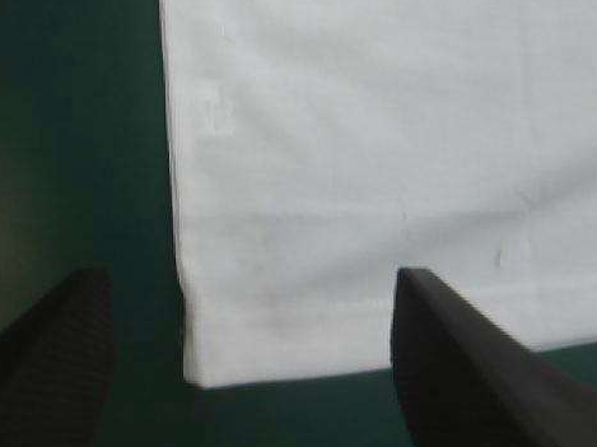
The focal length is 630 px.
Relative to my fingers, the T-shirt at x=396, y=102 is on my right.
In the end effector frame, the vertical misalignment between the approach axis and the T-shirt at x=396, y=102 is 0.8 cm up.
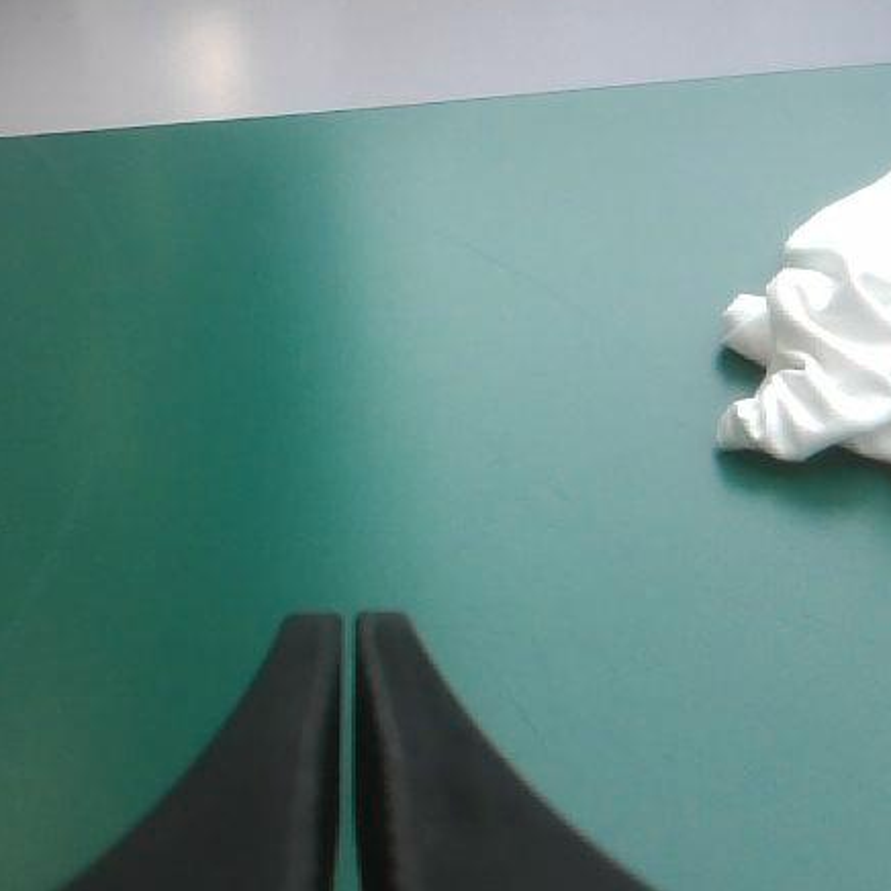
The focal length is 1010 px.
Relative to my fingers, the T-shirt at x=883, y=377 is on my right.
